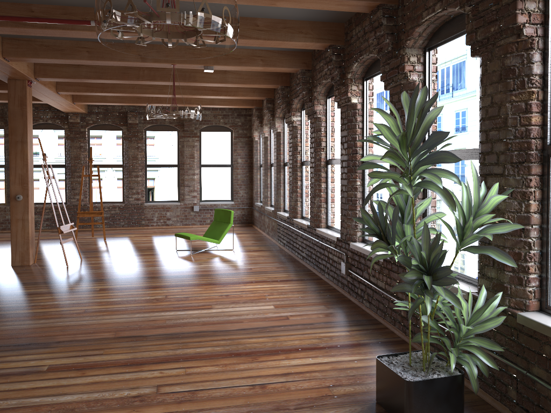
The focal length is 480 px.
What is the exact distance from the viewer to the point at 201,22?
2.43 metres

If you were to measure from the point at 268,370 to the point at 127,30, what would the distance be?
8.82 ft

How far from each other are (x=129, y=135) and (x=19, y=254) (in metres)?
5.49

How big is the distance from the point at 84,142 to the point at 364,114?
9.21 meters

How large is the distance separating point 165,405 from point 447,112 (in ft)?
10.4

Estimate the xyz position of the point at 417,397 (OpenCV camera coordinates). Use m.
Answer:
(0.86, 1.29, 2.88)

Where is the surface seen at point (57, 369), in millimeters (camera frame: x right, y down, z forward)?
(-1741, 1474, 3802)

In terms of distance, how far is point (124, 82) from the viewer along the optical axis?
8346mm

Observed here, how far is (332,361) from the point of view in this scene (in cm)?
393

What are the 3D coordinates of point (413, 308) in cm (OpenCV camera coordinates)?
(82, 74, 284)

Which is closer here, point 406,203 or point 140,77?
point 406,203

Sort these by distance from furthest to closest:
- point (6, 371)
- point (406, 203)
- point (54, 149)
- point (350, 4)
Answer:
point (54, 149)
point (350, 4)
point (6, 371)
point (406, 203)

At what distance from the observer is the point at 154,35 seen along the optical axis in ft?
9.45

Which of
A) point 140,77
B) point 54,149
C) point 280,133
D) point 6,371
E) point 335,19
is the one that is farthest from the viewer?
point 54,149

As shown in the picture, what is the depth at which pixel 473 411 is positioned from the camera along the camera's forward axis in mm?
3116

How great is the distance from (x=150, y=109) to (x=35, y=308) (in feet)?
9.63

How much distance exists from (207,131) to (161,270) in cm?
657

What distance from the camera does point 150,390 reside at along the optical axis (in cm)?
344

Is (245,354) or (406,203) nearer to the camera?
(406,203)

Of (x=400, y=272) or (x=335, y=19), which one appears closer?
(x=400, y=272)

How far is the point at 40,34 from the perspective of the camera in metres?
5.39

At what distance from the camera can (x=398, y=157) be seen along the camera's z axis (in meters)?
2.81

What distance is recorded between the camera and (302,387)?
3.47 m
